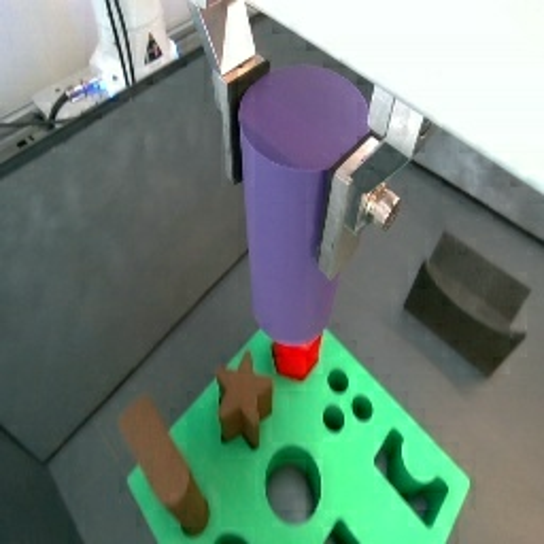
(1) At what distance from the camera does the surface at (211,205) appear?
Solution: About 466 mm.
(2) Can you tell how far the surface at (120,98) is from the camera?
Solution: About 439 mm.
(3) Between the surface at (324,205) and the surface at (71,502), how far is it?
Solution: About 372 mm.
(4) When you look at this photo, can you tell me which of the two, the surface at (324,198) or the surface at (71,502), is positioned farther away from the camera that took it?
Solution: The surface at (71,502).
(5) Is the surface at (98,360) or the surface at (324,205) the nearer one?
Solution: The surface at (324,205).
(6) How much distance separates the camera from the surface at (151,90)?
Solution: About 420 mm.
(7) What's the 3D distance the surface at (120,98) to the surface at (211,205)?
Solution: About 159 mm.
